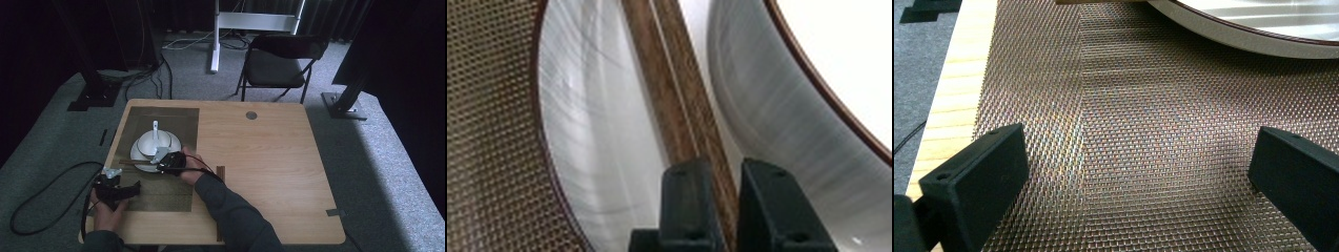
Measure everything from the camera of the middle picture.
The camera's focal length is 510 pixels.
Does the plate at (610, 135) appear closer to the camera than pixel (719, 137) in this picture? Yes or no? No
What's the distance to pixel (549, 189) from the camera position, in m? Roughly 0.145 m
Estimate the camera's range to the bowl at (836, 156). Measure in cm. Roughly 9.6 cm
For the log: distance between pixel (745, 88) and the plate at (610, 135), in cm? Roughly 4.9 cm
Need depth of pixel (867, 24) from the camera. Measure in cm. Roughly 14.6 cm
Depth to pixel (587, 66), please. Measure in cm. Roughly 14.9 cm
